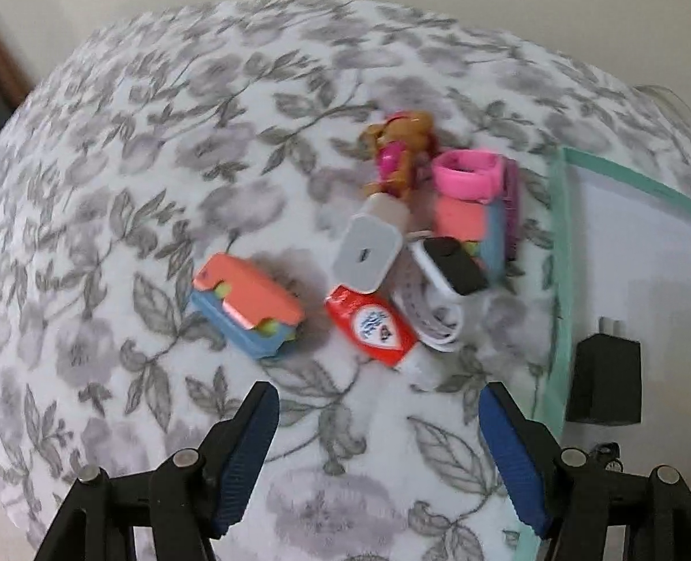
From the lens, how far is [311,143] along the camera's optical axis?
25.7 cm

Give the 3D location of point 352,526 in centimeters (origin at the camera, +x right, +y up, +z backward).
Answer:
(0.1, -13.5, -16.2)

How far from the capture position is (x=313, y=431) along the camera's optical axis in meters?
0.184

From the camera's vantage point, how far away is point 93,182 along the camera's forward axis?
27.2 cm

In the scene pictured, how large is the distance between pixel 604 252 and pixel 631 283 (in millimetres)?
32

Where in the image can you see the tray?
(562, 269)

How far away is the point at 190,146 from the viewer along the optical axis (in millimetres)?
270

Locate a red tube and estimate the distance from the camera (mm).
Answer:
(372, 324), 184 mm

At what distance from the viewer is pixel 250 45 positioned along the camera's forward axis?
1.064 feet

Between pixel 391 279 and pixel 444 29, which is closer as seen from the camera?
pixel 391 279

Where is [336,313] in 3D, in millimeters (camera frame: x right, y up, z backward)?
(-5, -18, -191)

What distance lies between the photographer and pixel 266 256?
225 mm

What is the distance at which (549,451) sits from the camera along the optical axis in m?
0.071

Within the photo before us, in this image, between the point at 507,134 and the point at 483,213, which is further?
the point at 507,134

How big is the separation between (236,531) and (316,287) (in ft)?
0.521

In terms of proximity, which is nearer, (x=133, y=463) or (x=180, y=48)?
(x=133, y=463)

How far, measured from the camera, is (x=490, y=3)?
308 mm

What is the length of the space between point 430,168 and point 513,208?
6.3 cm

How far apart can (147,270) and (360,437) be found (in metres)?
0.185
